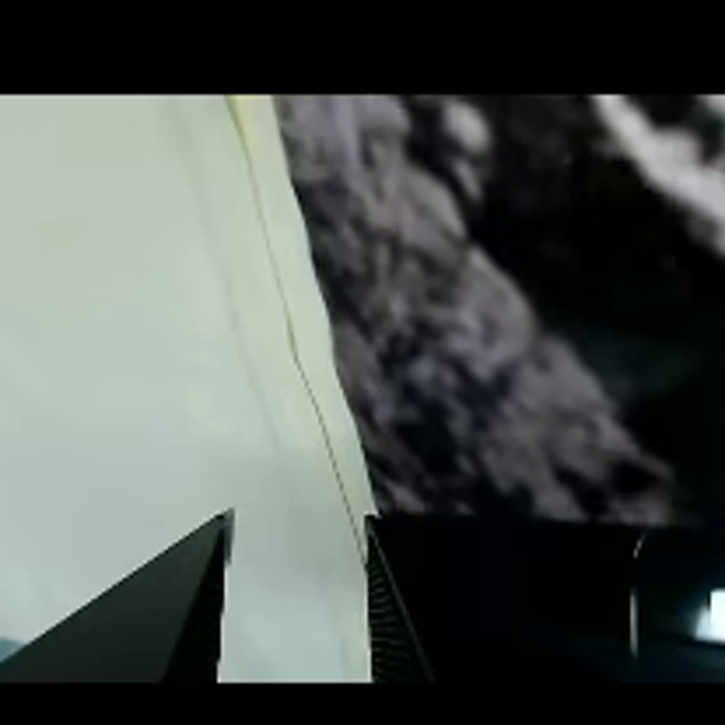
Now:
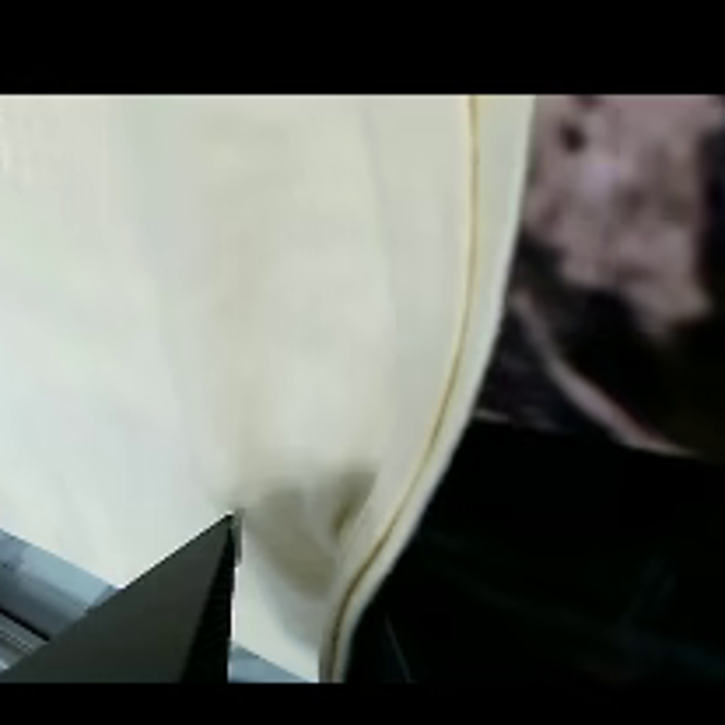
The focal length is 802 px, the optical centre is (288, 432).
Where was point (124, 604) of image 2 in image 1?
on the gripper
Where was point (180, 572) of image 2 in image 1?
on the gripper
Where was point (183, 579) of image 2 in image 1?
on the gripper
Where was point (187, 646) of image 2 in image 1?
on the gripper
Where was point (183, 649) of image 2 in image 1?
on the gripper
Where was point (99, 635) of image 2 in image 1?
on the gripper
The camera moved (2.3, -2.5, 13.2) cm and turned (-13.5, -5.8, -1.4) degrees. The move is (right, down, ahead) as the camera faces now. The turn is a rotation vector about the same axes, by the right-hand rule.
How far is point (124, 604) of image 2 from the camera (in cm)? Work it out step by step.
Same point in image 1: it moves with the camera, so can't triangulate
Depth by eye ≈ 14.2 cm
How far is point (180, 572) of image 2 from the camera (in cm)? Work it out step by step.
Same point in image 1: it moves with the camera, so can't triangulate
Depth by eye ≈ 15.7 cm
